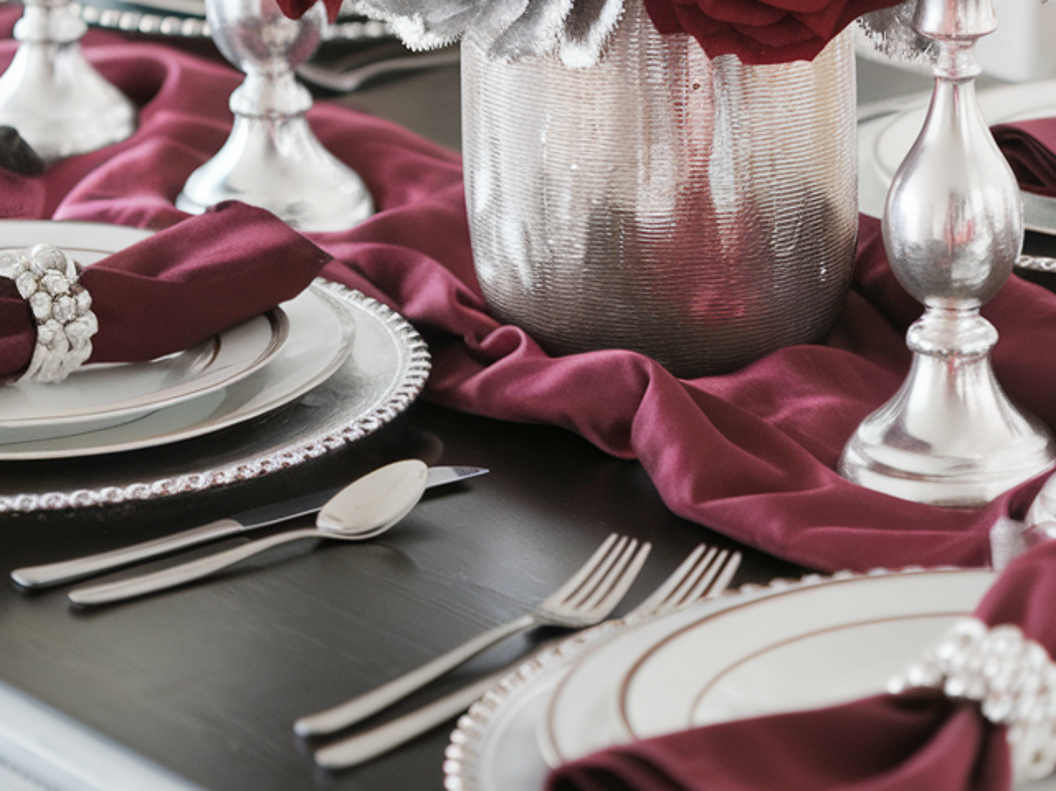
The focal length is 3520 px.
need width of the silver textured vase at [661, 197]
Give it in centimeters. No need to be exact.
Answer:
That'd be about 15 centimeters.
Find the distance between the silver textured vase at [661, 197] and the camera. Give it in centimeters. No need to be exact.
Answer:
136 centimeters from the camera.
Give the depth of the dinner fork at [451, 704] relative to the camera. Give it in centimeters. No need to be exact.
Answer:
Roughly 115 centimeters.
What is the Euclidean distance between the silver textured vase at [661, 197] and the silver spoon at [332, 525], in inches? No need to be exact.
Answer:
Approximately 7 inches.
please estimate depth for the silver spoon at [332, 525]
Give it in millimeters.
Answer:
Estimated at 1276 millimeters.
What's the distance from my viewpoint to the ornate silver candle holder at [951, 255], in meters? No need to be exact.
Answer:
Around 1.27 meters.
